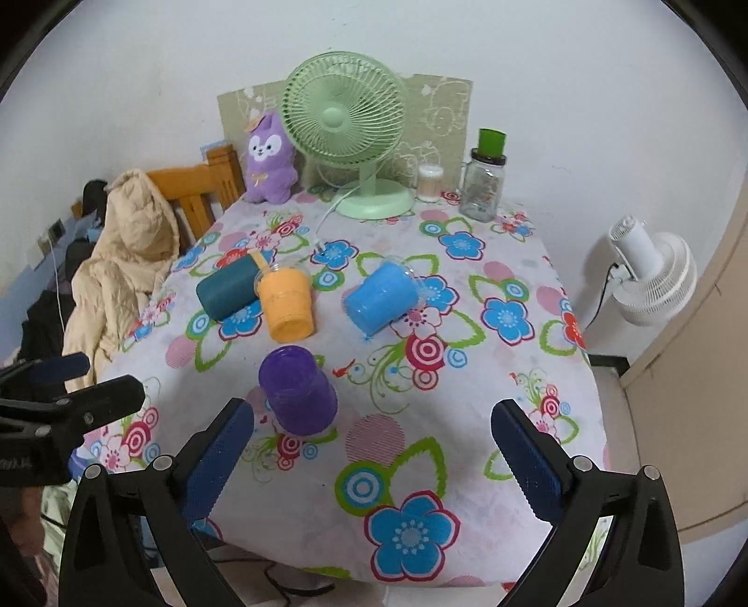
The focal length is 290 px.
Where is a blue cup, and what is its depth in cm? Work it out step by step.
Pixel: (388, 293)
Endpoints: (365, 279), (401, 316)
Span in pixels = sqrt((401 - 365)^2 + (316 - 279)^2) = 52 px
Actual span ≈ 6.0 cm
Depth = focal length * actual span / span in pixels = 290 * 6.0 / 52 = 33.5 cm
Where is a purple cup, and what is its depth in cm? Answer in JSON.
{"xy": [299, 392], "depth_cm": 22.1}
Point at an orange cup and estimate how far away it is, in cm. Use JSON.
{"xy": [284, 289], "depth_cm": 32.4}
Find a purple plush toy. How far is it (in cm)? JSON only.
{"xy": [271, 173], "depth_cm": 55.2}
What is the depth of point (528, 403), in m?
0.283
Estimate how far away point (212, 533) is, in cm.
19.2
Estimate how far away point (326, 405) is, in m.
0.257
